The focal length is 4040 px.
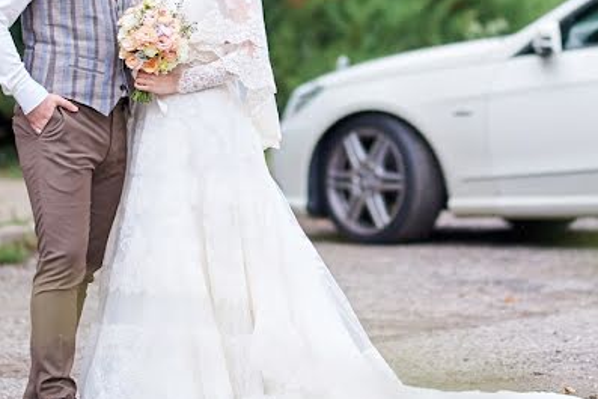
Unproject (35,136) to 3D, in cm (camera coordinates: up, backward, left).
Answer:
(20, -1263, 82)

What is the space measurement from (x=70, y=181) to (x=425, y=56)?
1152cm

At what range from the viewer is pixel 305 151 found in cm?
2419

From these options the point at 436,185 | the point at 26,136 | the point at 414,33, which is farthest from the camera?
the point at 414,33

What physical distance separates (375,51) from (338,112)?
9832mm

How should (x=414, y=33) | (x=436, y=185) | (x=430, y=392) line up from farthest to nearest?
1. (x=414, y=33)
2. (x=436, y=185)
3. (x=430, y=392)

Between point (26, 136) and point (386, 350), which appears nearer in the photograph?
point (26, 136)

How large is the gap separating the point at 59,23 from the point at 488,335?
13.4 feet

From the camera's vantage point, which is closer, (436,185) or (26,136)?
(26,136)

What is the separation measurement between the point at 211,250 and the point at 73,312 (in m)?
0.56

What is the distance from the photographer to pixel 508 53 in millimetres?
23212

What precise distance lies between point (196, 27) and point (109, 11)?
37cm

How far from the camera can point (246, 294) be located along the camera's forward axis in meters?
13.0

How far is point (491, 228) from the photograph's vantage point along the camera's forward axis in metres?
25.9

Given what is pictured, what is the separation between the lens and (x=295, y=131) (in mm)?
24357

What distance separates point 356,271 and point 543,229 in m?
4.17

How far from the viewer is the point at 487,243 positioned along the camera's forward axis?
2401 centimetres

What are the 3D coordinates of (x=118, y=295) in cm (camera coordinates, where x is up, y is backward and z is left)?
(-31, -1288, 58)

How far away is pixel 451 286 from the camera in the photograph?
19.8 metres

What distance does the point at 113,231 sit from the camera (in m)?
13.2

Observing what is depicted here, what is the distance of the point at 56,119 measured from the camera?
12.6 meters

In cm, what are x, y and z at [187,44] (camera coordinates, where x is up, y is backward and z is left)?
(50, -1300, 36)
